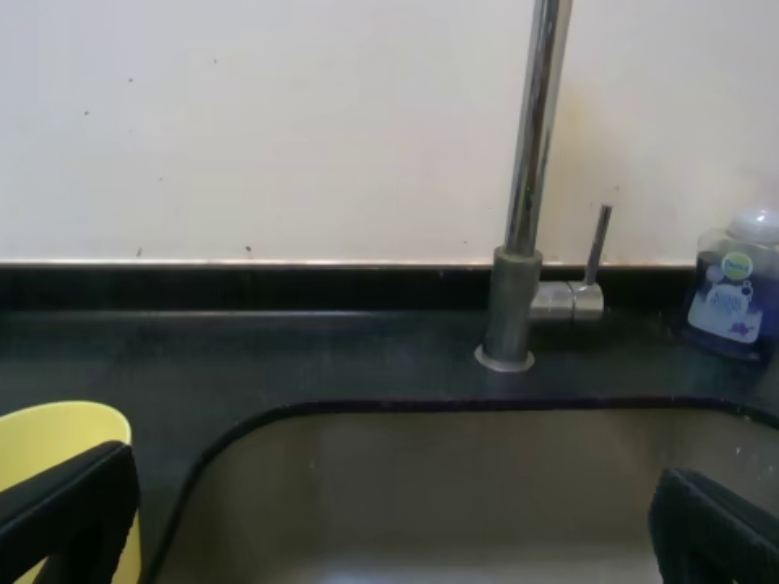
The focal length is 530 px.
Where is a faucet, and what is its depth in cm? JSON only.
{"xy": [528, 300], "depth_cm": 40.6}
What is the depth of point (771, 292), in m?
0.43
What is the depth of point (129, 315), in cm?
48.8
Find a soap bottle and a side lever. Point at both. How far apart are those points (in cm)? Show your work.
Soap bottle: pixel (750, 265), depth ≈ 42.7 cm
Side lever: pixel (567, 300), depth ≈ 42.1 cm
Gap in the image plane ≈ 15.4 cm
Depth gap = 42.7 - 42.1 = 0.6 cm
Total distance = √(gap in the image plane² + depth gap²) = √(15.4² + 0.6²) = 15.4 cm
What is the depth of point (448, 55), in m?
0.42
